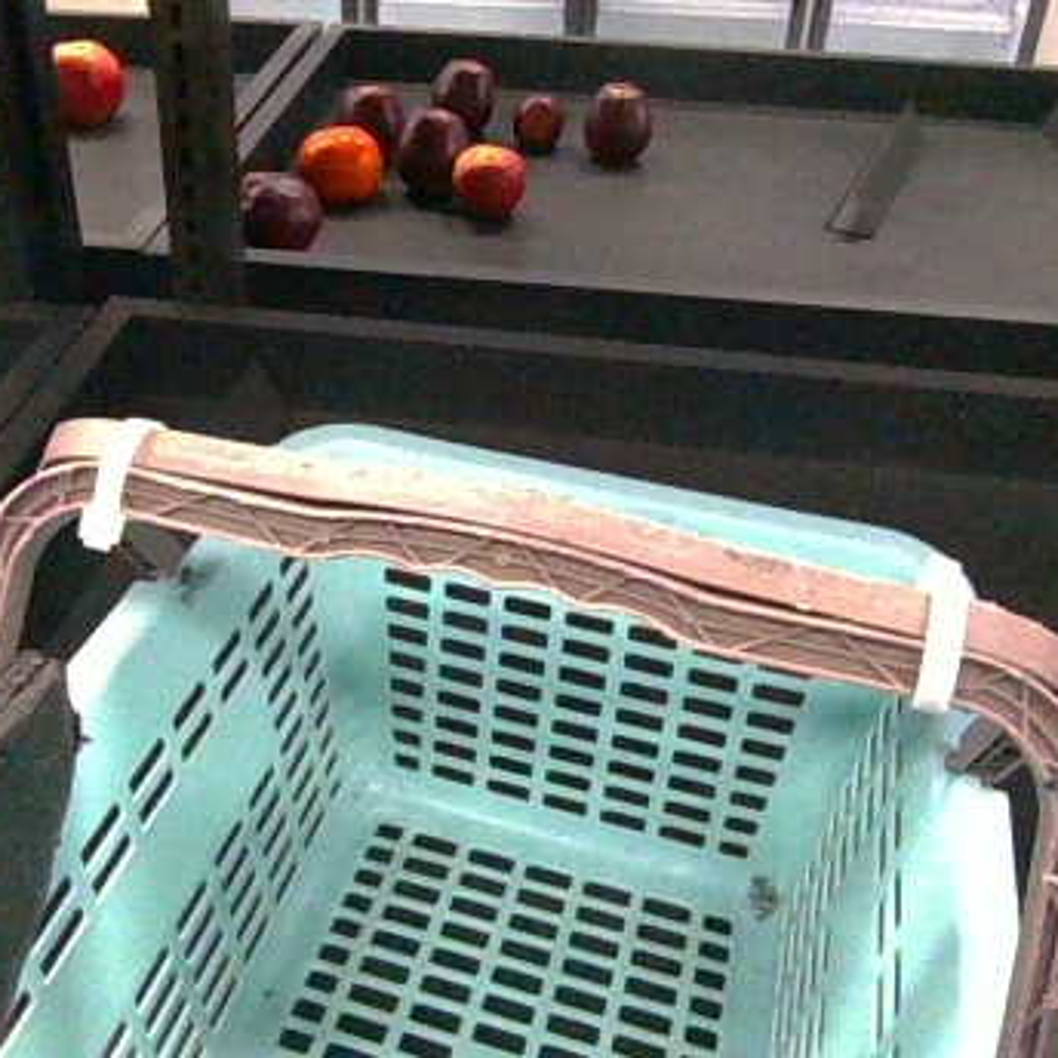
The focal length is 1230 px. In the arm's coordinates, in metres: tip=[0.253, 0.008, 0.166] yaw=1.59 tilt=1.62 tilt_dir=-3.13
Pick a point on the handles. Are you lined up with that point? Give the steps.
Handles: at (545, 558)
Where the gripper would land if lowered straight down: below the image
Error right in the image ~ 0.017 m
Error up in the image ~ 0.166 m
Image right, in the arm's axes = (cos(yaw), sin(yaw)) = (cos(1.59), sin(1.59)) = (-0.019, 1.000)
Image up, in the arm's axes = (-sin(yaw), cos(yaw)) = (-1.000, -0.019)
Move = error right * image right + error up * image up = 0.017 * (-0.019, 1.000) + 0.166 * (-1.000, -0.019) = (-0.166, 0.014) m
Target = tip + move = (0.253, 0.008) + (-0.166, 0.014) = (0.087, 0.022) m
Length of the move = sqrt((-0.166)**2 + 0.014**2) = 0.167 m
Lined up (within 0.02 m)? 0.167 >= 0.02, so no
